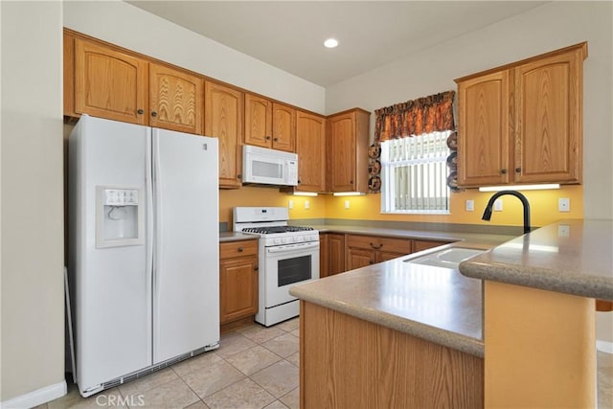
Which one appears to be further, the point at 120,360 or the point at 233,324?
the point at 233,324

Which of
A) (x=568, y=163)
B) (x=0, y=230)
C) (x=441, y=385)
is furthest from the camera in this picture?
(x=568, y=163)

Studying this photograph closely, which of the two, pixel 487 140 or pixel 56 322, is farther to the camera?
pixel 487 140

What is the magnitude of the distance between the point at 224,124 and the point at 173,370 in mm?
2133

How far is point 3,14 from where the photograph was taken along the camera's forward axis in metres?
1.67

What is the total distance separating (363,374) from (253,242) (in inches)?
82.4

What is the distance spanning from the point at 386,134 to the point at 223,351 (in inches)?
111

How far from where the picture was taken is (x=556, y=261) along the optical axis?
53cm

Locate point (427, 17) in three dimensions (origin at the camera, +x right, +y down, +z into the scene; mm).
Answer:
(1094, -1687, 2701)

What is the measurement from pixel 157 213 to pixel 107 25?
1700 mm

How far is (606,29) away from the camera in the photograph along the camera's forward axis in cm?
228

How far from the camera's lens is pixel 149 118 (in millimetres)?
2480

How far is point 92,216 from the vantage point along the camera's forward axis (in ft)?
5.85

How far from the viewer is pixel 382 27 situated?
2.85 metres

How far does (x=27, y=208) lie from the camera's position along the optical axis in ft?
5.65

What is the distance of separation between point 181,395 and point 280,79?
3.38 m

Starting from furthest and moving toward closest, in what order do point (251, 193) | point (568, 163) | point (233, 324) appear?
point (251, 193), point (233, 324), point (568, 163)

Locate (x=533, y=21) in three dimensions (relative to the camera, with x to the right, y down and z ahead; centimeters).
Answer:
(198, -159, 260)

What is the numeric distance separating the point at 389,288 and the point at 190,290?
1.71m

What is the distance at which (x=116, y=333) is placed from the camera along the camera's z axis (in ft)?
6.08

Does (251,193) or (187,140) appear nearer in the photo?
(187,140)

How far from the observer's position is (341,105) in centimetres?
412

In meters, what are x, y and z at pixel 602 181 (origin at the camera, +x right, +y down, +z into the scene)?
(2.25, -0.17, 2.27)
